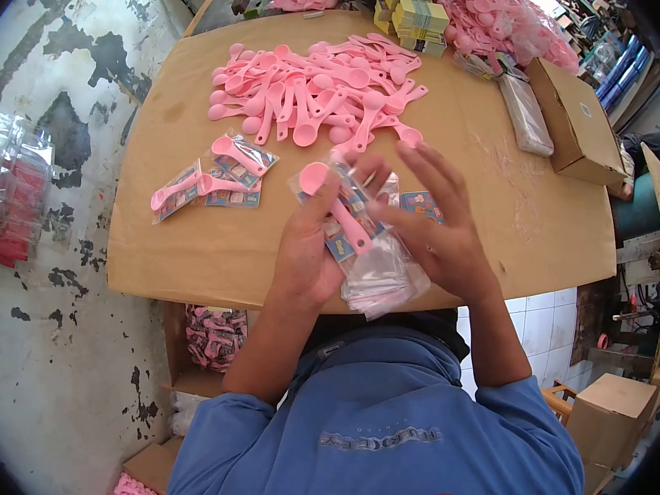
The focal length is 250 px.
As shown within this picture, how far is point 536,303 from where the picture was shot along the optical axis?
117.8cm

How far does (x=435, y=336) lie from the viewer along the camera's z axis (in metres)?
0.481

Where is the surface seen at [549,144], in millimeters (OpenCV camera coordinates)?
(438, -196, 326)

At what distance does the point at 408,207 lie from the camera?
35.0 cm

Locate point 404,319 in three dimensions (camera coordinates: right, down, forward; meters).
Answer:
(0.148, 0.143, 0.474)

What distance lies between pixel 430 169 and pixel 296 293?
171 mm

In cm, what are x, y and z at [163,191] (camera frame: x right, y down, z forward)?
(-28.3, -9.4, 35.6)

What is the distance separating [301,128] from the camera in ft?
1.148

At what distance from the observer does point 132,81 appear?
2.368 ft

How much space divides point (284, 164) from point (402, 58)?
32.5cm

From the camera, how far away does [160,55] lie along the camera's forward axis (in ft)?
2.828

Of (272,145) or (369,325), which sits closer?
(272,145)

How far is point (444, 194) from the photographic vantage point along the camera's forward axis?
20.7cm

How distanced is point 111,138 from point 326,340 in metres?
1.153

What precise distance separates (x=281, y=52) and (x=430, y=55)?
31.8 centimetres

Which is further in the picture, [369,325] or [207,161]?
[369,325]

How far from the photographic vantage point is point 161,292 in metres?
0.333

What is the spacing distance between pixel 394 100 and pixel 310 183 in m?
0.227

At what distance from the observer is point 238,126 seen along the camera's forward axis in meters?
0.377

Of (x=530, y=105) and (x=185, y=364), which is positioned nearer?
(x=530, y=105)

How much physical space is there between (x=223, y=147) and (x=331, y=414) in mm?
412
